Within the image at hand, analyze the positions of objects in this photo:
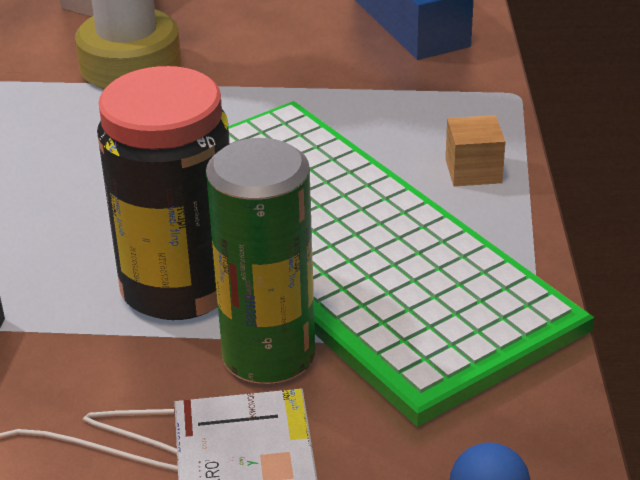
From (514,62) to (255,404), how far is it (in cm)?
48.9

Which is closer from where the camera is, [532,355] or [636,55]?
[532,355]

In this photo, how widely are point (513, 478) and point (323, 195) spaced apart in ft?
0.910

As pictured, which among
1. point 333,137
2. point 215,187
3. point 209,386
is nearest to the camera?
point 215,187

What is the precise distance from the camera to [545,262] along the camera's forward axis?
0.830 m

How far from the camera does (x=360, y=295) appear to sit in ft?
2.561

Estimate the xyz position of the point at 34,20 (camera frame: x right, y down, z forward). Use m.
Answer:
(-0.234, -0.180, 1.100)

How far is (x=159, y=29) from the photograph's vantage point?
1.008 meters

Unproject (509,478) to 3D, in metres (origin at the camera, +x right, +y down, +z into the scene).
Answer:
(0.091, 0.114, 0.641)

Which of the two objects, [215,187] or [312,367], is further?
[312,367]

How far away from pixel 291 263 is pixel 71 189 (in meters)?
0.261

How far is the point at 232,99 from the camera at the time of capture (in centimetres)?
99.2

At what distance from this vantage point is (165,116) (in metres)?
0.717

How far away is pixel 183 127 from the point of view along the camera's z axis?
2.337 feet

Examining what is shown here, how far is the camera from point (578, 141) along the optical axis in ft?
8.471

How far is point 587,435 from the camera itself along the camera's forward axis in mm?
711

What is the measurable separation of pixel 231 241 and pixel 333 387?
113 mm
